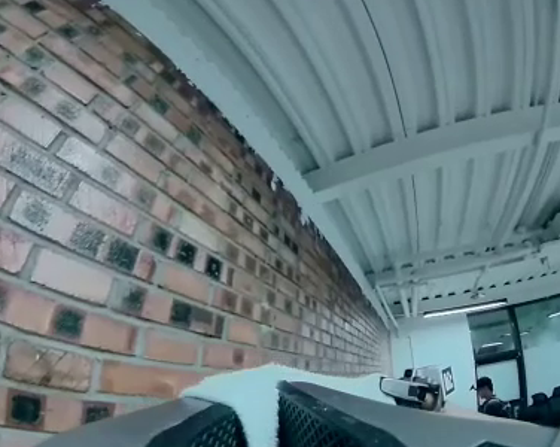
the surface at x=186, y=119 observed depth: 21.4in.
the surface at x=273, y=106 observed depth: 45.9in.
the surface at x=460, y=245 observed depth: 80.7in.
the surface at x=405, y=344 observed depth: 122.6in.
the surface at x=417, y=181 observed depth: 58.8in.
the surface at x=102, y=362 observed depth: 8.4in.
